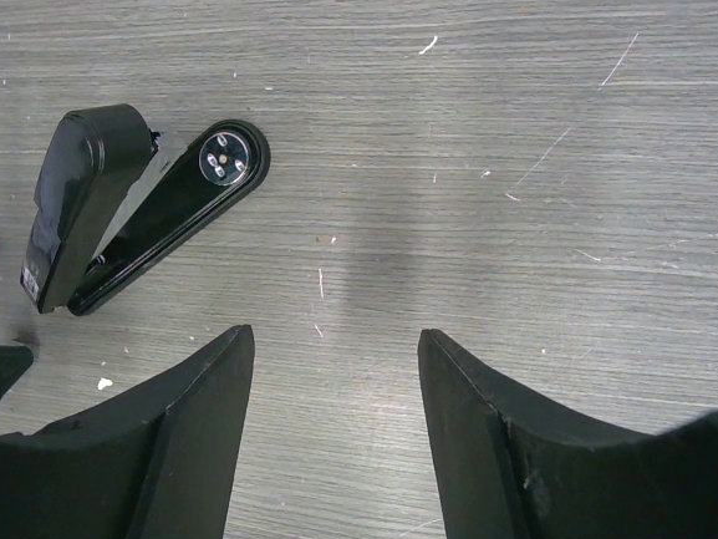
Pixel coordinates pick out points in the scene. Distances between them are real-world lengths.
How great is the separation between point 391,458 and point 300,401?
0.06 metres

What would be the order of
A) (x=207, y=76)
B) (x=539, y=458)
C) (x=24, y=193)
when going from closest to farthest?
(x=539, y=458), (x=207, y=76), (x=24, y=193)

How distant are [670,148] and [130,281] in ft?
0.98

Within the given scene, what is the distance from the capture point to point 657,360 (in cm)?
24.6

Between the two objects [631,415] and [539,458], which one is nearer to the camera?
[539,458]

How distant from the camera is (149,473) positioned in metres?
0.07

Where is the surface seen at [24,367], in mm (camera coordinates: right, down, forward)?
(-205, 60, 288)

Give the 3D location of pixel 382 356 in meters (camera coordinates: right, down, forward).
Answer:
(0.013, 0.048, 0.268)

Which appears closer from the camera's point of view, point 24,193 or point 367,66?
point 367,66

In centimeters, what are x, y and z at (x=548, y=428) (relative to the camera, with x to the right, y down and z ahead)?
(2.8, 2.4, 7.3)

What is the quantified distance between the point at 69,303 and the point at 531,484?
0.30m

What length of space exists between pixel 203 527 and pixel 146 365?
21.7cm

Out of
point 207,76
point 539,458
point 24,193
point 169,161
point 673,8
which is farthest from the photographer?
point 24,193

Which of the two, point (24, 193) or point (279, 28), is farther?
point (24, 193)

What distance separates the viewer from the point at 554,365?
0.25 m

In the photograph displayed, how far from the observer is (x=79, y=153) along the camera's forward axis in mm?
177

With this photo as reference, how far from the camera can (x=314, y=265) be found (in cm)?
27.1

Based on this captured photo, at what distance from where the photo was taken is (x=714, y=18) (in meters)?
0.23

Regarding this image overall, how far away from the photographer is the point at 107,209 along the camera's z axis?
0.21 metres

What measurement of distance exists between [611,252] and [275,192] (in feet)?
0.58

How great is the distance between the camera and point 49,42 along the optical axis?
0.951 ft

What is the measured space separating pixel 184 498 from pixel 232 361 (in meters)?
0.04

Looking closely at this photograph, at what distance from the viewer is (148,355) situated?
290 mm
